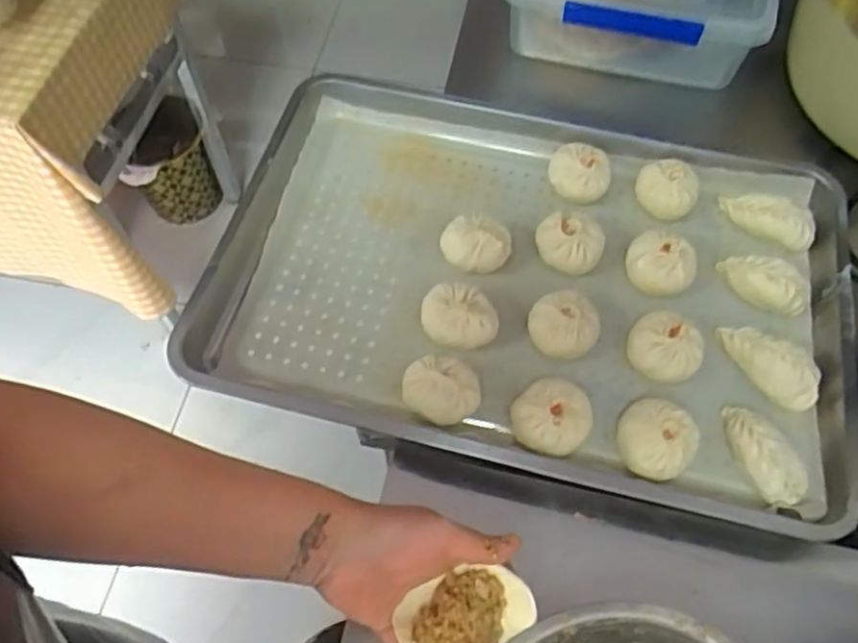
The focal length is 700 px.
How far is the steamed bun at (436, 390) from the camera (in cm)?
61.3
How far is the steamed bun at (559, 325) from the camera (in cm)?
65.3
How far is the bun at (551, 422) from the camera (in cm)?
60.2
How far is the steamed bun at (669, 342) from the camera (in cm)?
63.9
